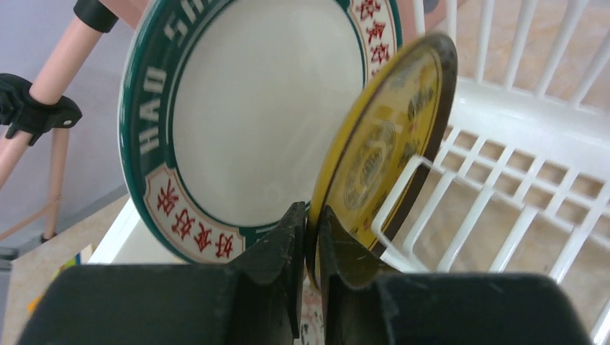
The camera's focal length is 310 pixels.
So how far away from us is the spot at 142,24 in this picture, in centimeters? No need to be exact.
Close to 11 cm.

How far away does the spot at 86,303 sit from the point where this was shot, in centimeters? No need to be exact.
3 cm from the camera.

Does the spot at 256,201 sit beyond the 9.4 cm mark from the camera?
yes

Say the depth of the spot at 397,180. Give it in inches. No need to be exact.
Maybe 8 in.

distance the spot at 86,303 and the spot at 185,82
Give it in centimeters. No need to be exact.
I get 12 cm.

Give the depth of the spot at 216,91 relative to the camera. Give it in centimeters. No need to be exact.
Looks like 15 cm.

